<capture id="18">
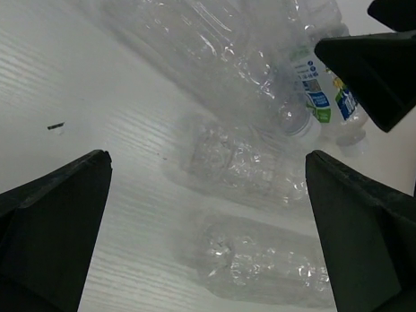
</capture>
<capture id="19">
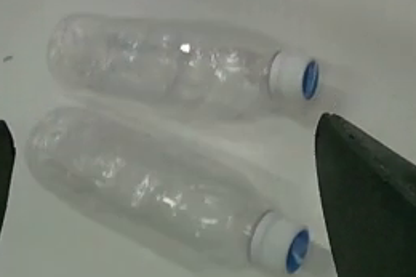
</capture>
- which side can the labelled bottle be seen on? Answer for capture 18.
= right
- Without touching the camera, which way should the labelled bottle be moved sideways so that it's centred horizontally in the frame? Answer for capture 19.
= right
